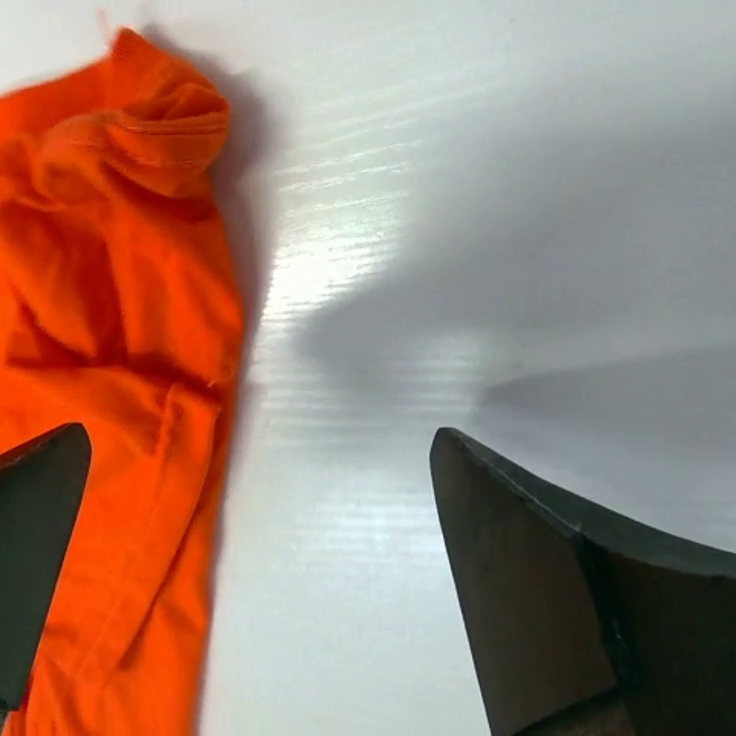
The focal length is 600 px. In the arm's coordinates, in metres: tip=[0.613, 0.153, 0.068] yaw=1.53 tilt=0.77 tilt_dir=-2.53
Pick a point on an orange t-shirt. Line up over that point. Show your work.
Orange t-shirt: at (37, 307)
Where the gripper would land: (336, 390)
Gap right in the image: about -0.091 m
Gap up in the image: about 0.022 m
Image right, in the arm's axes = (cos(yaw), sin(yaw)) = (cos(1.53), sin(1.53)) = (0.041, 0.999)
Image up, in the arm's axes = (-sin(yaw), cos(yaw)) = (-0.999, 0.041)
Move = gap right * image right + gap up * image up = -0.091 * (0.041, 0.999) + 0.022 * (-0.999, 0.041) = (-0.026, -0.090) m
Target = tip + move = (0.613, 0.153) + (-0.026, -0.090) = (0.587, 0.063) m
Distance to move = sqrt((-0.026)^2 + (-0.090)^2) = 0.094 m
Lined up to begin with (within 0.02 m)? 0.094 >= 0.02, so no
